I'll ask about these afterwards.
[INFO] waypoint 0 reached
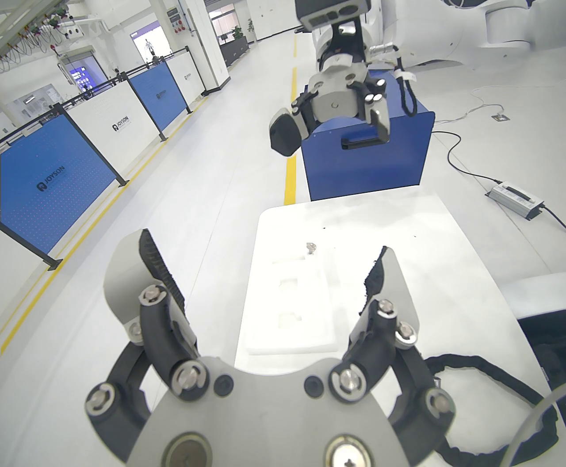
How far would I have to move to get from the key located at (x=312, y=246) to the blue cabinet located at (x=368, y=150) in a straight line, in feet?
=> 1.3 feet
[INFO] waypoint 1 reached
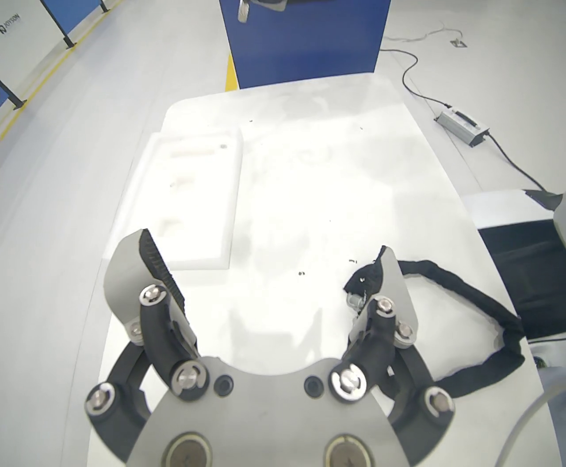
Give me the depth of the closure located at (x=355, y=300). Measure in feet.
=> 0.9 feet
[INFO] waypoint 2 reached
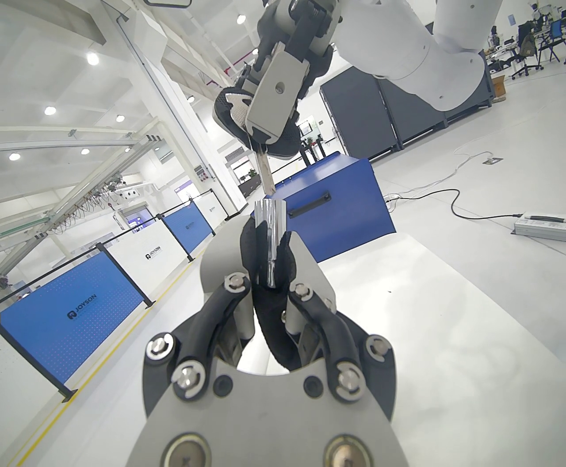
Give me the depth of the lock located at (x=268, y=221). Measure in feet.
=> 0.4 feet
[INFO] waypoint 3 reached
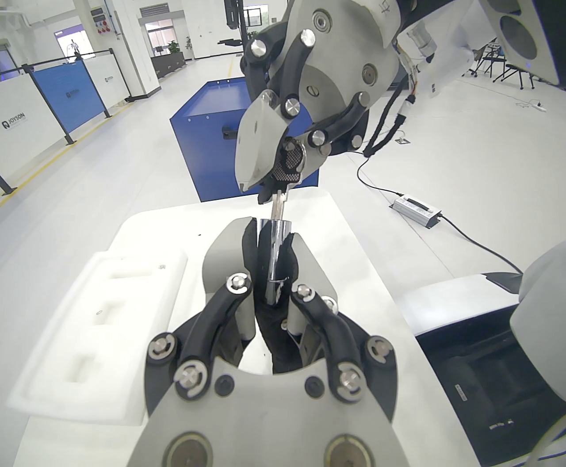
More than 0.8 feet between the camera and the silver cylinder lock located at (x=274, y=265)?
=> nope
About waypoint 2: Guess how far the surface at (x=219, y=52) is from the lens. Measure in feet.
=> 20.1 feet
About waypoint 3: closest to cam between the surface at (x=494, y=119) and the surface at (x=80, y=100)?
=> the surface at (x=494, y=119)
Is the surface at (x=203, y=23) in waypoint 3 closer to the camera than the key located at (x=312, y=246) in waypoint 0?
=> nope
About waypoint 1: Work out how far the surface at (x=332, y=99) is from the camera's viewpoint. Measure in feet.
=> 1.7 feet
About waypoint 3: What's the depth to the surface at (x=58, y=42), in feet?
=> 12.9 feet
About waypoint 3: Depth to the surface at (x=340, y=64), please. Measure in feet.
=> 0.4 feet
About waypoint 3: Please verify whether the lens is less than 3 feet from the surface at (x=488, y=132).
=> nope
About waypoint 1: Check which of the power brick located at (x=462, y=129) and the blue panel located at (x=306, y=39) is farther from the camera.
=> the power brick
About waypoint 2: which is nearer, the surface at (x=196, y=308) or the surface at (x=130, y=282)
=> the surface at (x=196, y=308)
